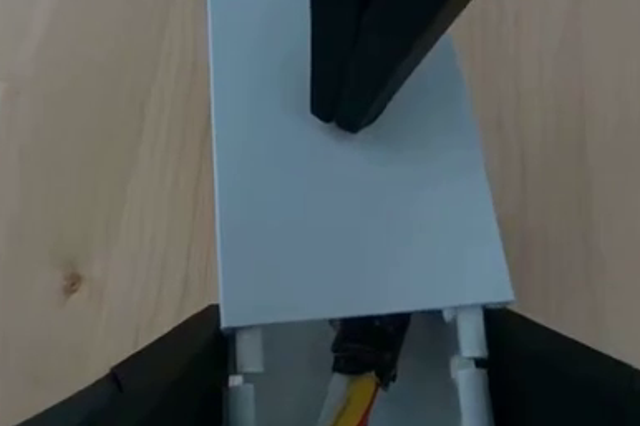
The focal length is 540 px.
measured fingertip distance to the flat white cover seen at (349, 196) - 3 centimeters
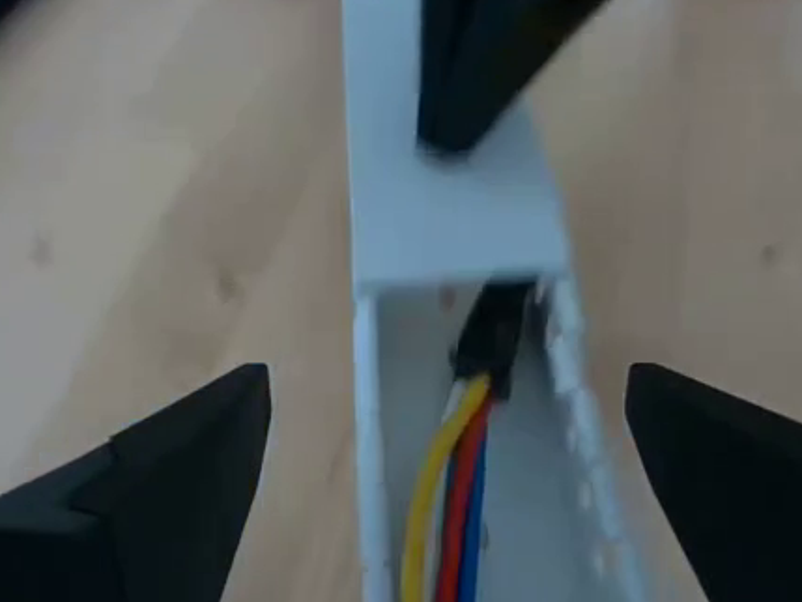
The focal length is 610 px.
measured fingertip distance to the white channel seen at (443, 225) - 6 centimeters
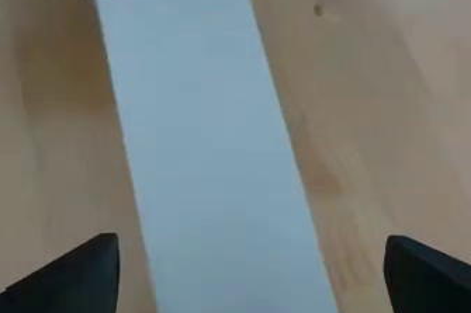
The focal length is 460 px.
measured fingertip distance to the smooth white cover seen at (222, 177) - 3 centimeters
